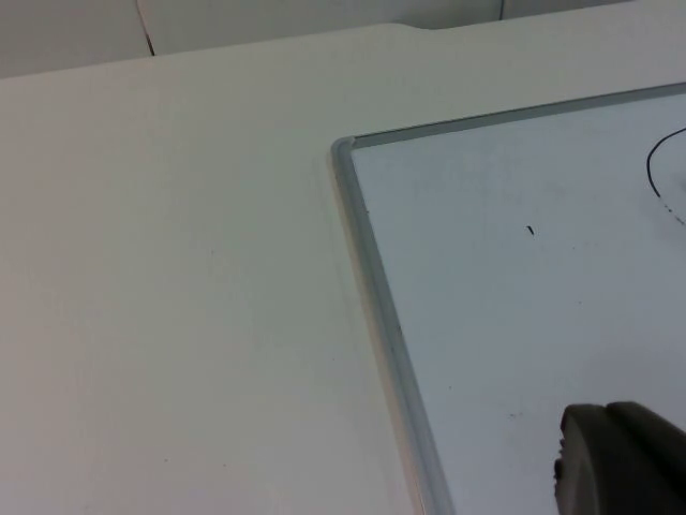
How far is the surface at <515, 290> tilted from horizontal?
1 deg
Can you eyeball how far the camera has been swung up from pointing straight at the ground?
42 deg
